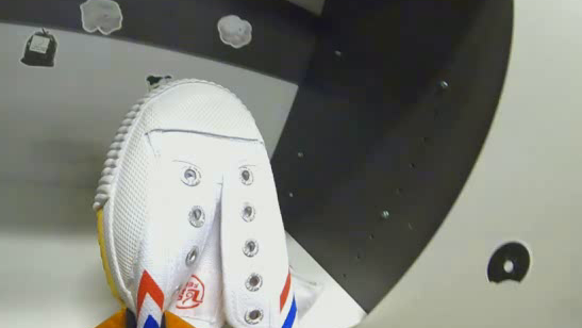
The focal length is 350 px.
Input: the depth at the point at (359, 168)?
Output: Close to 381 mm.
Input: How far is the point at (355, 214) from where the picture was taken?
Output: About 382 mm.
Input: Distance, the point at (94, 63) to the point at (355, 214)?
Output: roughly 313 mm
Input: Figure out whether the point at (94, 63) or the point at (40, 3) is nearer the camera.
Output: The point at (40, 3), by the look of it.
Input: What's the range from the camera to the point at (309, 209)?
Output: 402 mm.
Input: Find the distance between the point at (309, 209) and the point at (40, 3).
Output: ~353 mm
Input: What depth would a depth sensor at the camera report for the point at (362, 196)?
Output: The camera is 379 mm from the point at (362, 196).
